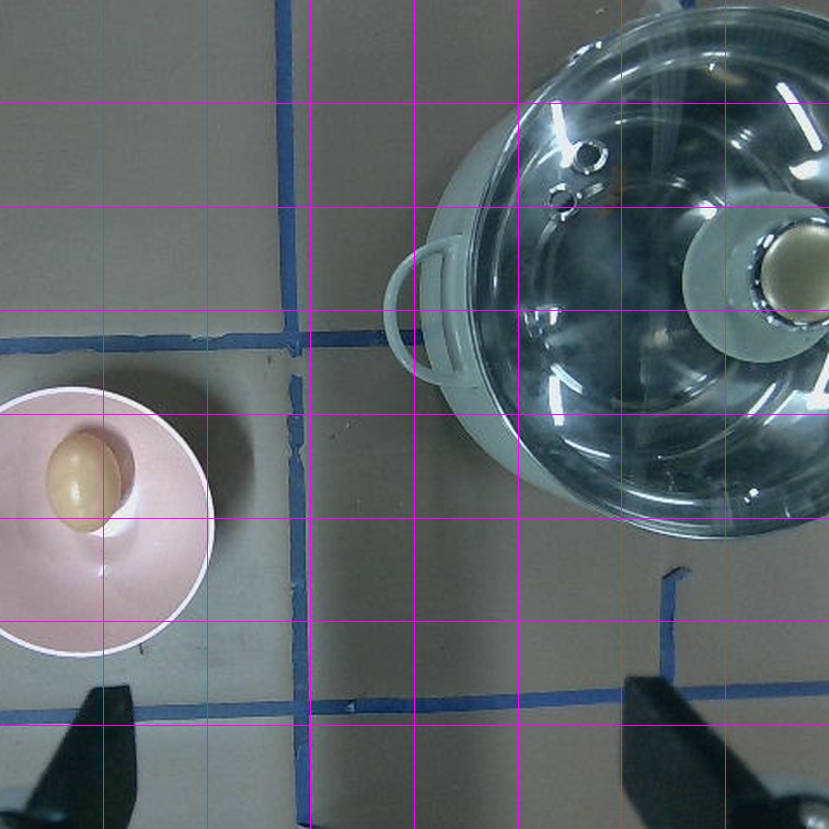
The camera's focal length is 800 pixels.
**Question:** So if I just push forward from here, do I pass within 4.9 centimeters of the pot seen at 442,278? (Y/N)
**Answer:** N

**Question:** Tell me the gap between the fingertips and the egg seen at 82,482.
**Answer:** about 33.2 centimeters

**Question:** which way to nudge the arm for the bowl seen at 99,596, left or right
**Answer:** left

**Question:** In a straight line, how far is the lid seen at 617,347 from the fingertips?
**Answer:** about 35.1 centimeters

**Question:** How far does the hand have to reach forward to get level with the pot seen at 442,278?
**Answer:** about 22.9 centimeters

